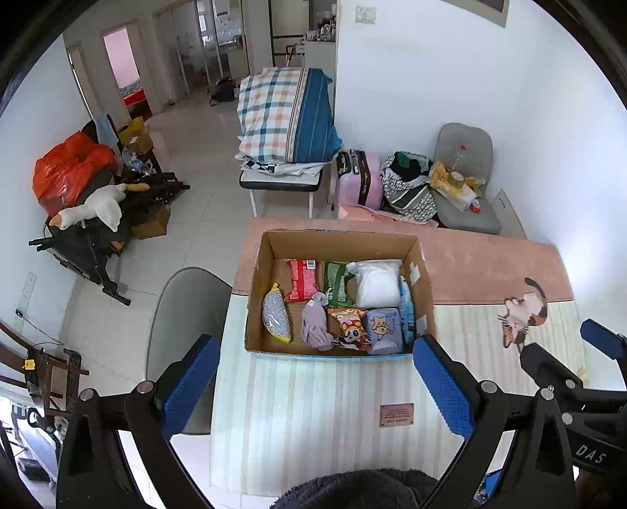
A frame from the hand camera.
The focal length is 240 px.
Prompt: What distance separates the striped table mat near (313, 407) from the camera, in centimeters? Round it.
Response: Maybe 43 centimeters.

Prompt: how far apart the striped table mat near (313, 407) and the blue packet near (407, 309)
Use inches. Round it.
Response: Close to 11 inches.

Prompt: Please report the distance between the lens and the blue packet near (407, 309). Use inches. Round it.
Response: The depth is 20 inches.

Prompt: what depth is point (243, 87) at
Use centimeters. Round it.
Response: 105 centimeters.

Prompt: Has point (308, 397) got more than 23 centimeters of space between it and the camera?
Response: yes

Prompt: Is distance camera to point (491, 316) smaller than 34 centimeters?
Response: no

